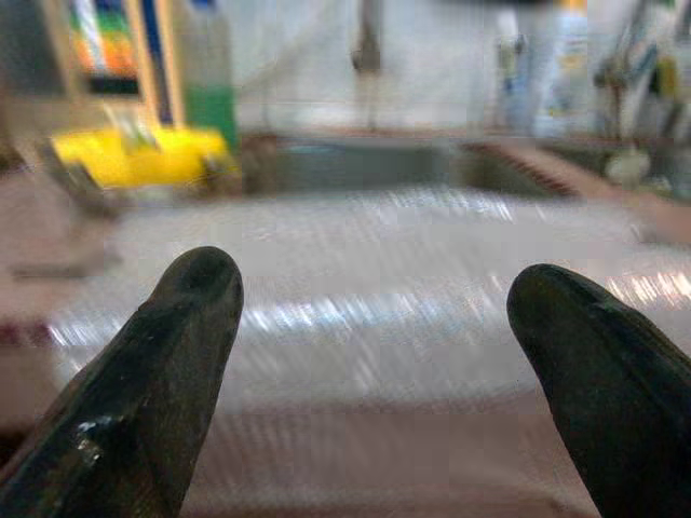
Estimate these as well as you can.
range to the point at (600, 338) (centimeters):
7.2
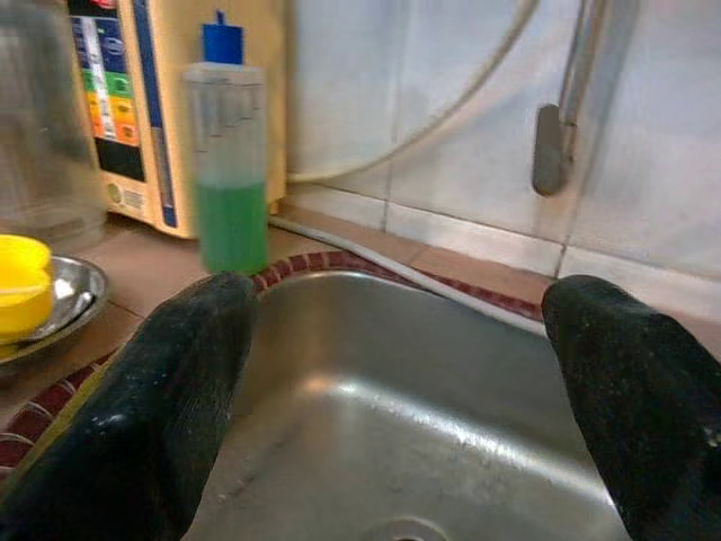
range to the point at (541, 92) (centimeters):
39.1
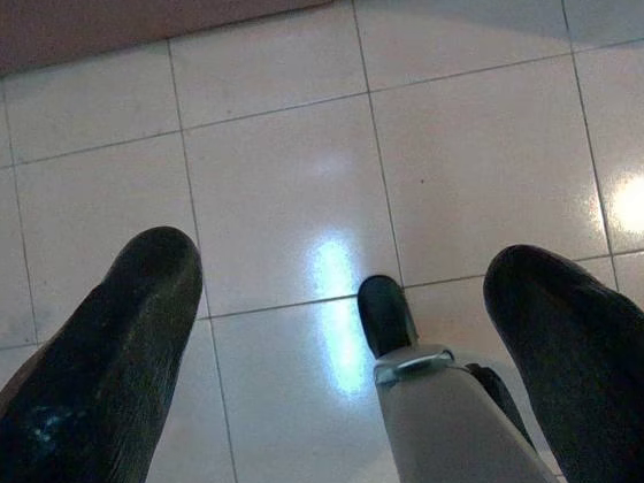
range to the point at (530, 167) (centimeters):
65.0
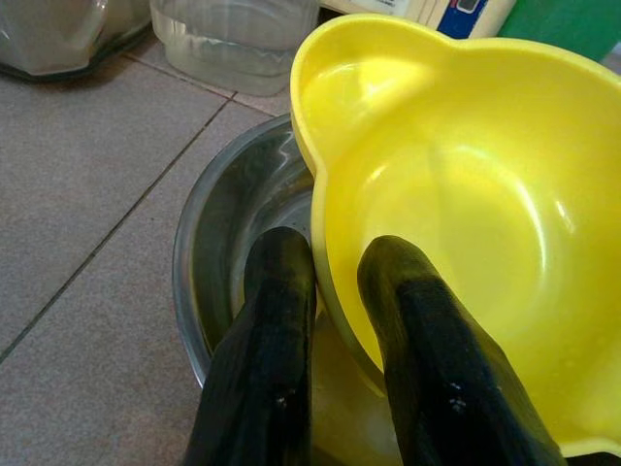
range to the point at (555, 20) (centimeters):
20.1
